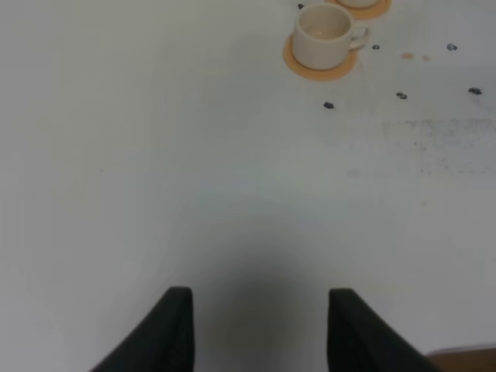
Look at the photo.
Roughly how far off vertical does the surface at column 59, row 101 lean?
approx. 90°

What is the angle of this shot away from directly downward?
approx. 33°

